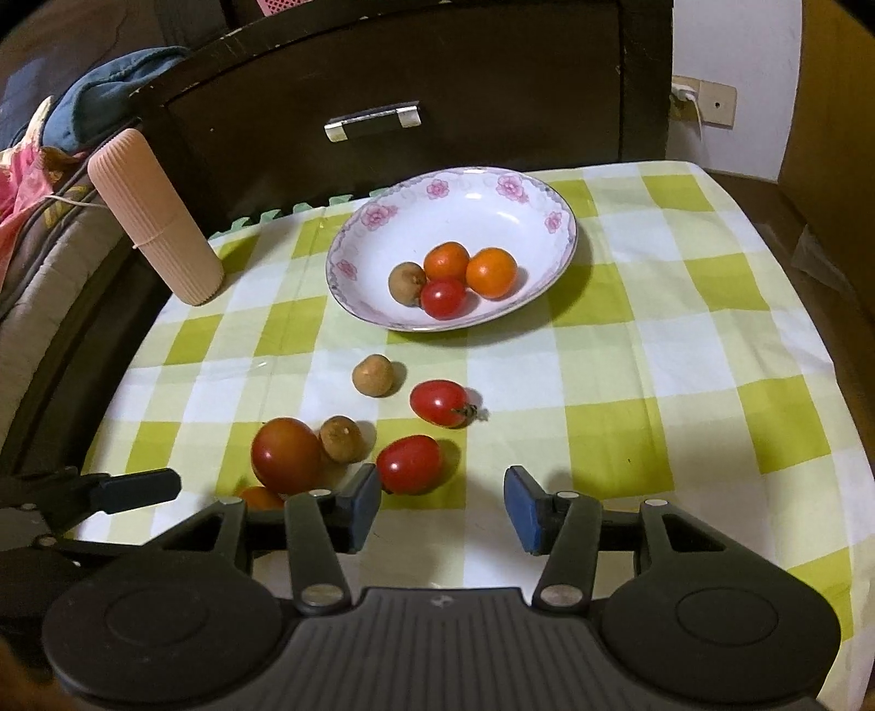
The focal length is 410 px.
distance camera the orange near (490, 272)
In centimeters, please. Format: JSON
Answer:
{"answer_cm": 24.8}
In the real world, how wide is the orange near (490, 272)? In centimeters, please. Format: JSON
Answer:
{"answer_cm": 3.2}
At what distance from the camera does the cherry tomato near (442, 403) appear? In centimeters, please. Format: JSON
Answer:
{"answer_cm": 22.0}
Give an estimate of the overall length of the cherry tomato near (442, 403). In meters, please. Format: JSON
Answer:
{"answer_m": 0.039}
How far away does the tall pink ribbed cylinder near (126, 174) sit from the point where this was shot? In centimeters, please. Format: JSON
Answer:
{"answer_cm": 21.8}
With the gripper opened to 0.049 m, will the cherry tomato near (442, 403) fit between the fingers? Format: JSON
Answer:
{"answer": true}
